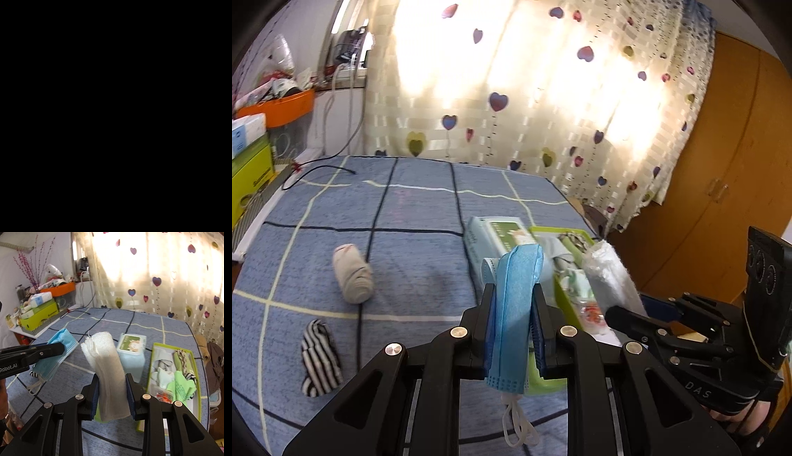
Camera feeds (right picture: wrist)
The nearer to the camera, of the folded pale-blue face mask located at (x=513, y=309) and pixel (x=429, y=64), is the folded pale-blue face mask located at (x=513, y=309).
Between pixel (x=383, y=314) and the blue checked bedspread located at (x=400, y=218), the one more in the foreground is pixel (x=383, y=314).
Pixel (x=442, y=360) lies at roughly 6 centimeters from the camera.
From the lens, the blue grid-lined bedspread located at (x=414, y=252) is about 32 centimeters away.
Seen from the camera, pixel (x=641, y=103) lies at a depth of 67 centimeters.
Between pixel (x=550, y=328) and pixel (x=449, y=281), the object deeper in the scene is pixel (x=449, y=281).
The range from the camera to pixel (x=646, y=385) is 5 centimeters.
